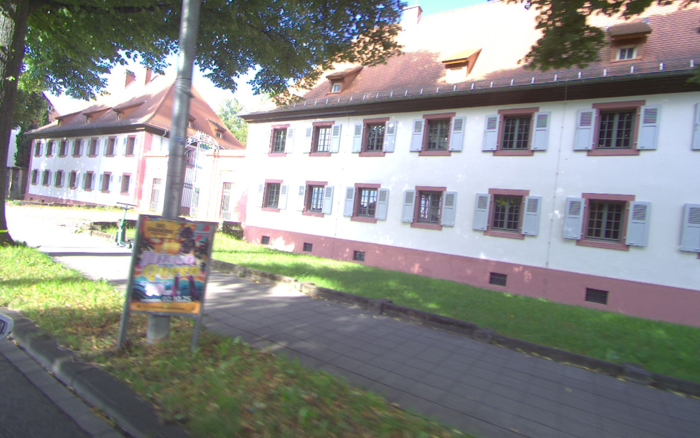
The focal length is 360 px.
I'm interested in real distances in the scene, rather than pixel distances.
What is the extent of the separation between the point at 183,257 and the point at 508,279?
40.9 ft

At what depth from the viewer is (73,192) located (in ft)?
110

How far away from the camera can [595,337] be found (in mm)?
6102

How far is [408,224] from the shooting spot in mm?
15634

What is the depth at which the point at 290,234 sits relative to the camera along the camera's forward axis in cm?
1914

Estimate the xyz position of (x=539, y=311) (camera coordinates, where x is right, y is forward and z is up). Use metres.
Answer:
(4.09, 7.81, -1.74)

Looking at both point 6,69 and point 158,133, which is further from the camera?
point 158,133

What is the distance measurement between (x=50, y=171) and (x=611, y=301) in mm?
47117

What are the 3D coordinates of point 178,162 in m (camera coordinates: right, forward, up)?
(-1.68, 3.49, 0.62)

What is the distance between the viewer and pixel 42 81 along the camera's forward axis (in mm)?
11941

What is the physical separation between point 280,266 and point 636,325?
8.25m

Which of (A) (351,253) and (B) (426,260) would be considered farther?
(A) (351,253)

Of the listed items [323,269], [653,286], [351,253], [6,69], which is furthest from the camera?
[351,253]

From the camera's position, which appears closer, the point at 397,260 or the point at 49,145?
the point at 397,260

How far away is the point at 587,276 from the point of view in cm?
1208

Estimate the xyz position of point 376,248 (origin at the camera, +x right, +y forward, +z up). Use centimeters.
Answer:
(112, 1635, -85)

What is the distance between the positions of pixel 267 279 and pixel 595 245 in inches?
431

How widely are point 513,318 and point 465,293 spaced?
2598mm

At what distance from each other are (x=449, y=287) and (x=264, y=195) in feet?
43.6

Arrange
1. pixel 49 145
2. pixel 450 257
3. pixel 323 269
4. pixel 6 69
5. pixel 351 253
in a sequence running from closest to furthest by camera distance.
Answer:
pixel 6 69
pixel 323 269
pixel 450 257
pixel 351 253
pixel 49 145

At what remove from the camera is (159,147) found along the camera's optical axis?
2852 cm

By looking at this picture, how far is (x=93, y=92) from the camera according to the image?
42.8 feet

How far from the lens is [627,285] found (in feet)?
37.8
